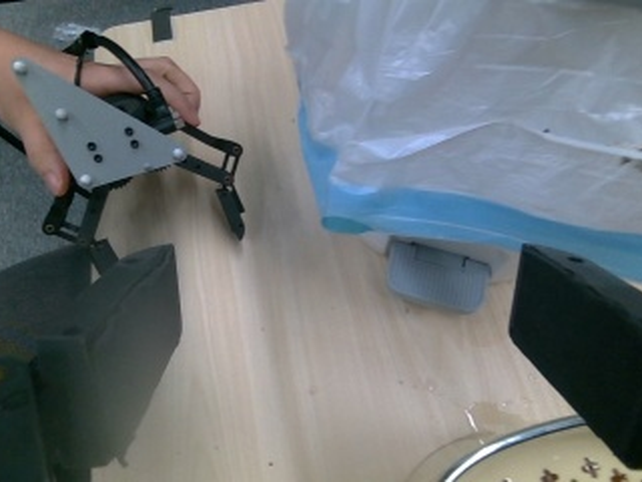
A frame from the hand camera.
The camera sees point (179, 89) at a depth of 30.2 centimetres.
A string stretched from point (460, 274) to point (277, 69) would measure 26.8 centimetres.
Relative to the camera, point (384, 55) sits at a depth of 14.4 centimetres.
The range from the camera to point (460, 274) is 30.5 centimetres.
The distance between the lens and point (640, 239) is 14.8 centimetres.
